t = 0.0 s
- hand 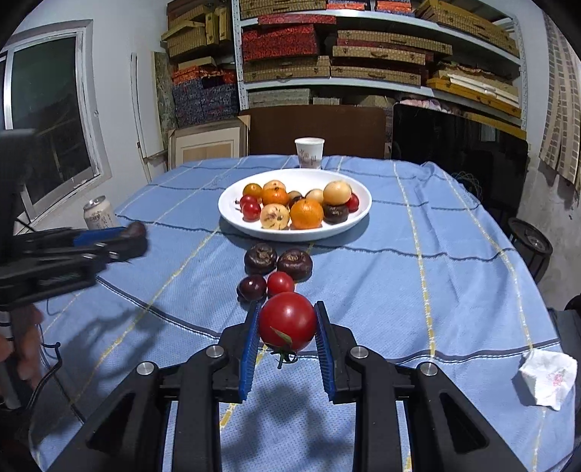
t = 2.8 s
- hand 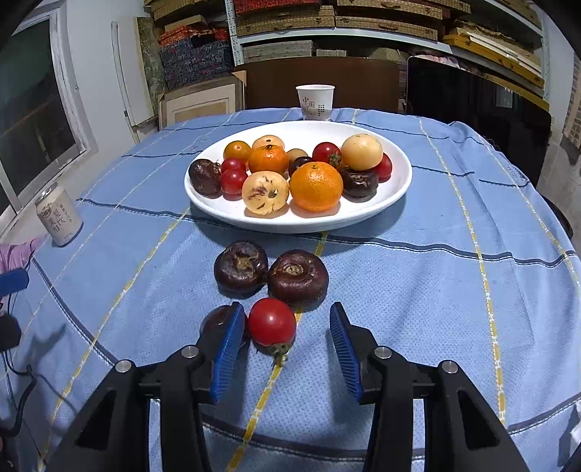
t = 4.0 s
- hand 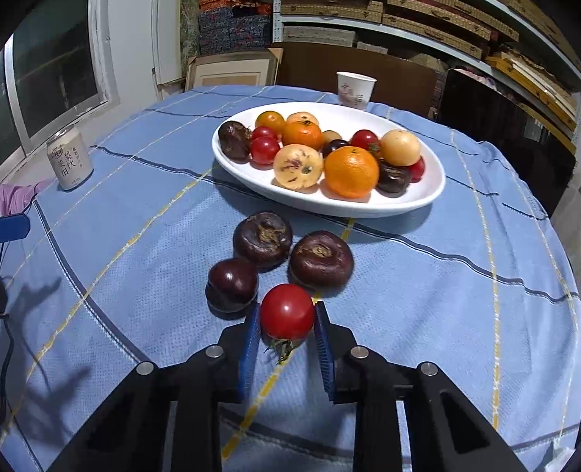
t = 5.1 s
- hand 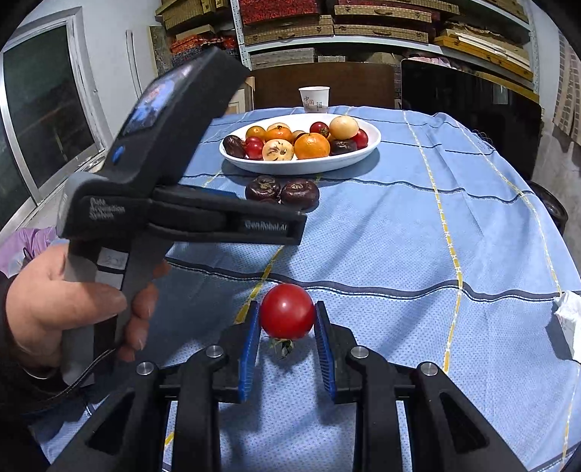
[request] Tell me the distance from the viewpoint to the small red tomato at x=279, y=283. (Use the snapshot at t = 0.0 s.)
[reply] 23.3 cm
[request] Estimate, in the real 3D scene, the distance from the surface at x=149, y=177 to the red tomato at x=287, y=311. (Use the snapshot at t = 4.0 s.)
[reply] 23.2 cm
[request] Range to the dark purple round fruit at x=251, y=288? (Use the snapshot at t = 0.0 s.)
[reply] 23.1 cm
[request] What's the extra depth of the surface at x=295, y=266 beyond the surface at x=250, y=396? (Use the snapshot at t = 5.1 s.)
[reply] 7.5 cm
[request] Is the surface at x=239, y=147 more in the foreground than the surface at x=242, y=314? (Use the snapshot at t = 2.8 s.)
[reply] Nope
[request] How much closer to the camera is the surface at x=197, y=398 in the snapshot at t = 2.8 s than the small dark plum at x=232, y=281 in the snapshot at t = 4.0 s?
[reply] 5.8 cm
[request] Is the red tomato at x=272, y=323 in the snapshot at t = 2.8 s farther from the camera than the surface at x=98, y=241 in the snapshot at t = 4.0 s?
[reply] Nope
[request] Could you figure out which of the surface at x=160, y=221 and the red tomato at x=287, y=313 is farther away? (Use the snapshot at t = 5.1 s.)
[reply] The red tomato at x=287, y=313
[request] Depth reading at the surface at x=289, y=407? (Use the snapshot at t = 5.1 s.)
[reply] 10.6 cm
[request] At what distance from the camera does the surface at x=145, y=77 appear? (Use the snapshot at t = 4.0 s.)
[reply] 96.8 cm
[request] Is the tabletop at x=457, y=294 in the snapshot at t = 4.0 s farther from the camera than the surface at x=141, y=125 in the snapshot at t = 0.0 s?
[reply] Nope
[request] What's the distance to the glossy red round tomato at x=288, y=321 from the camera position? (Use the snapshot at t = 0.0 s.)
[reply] 10.2 cm
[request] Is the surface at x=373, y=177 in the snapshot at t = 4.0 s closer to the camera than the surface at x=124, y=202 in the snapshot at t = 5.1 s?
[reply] Nope
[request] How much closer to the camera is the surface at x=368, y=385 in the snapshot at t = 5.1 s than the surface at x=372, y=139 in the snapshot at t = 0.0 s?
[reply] 116.2 cm
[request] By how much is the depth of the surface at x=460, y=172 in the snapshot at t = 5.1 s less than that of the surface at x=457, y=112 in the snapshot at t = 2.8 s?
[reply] 54.8 cm
